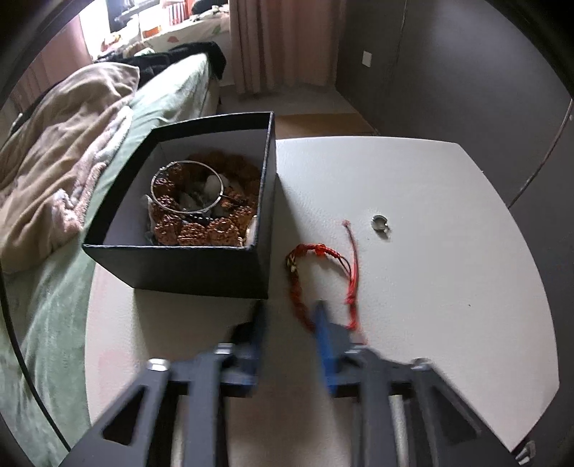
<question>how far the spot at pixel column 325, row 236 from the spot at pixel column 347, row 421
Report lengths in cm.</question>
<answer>approximately 12.2 centimetres</answer>
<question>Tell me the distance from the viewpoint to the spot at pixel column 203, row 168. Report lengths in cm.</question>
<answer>approximately 14.9 centimetres</answer>
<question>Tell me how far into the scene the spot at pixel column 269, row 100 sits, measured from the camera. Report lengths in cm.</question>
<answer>approximately 117.6 centimetres</answer>
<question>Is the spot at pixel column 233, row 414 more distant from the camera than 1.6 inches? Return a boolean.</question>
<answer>true</answer>
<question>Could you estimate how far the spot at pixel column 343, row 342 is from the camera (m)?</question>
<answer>approximately 0.081 metres</answer>
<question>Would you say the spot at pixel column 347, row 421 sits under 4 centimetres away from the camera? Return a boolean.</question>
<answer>false</answer>
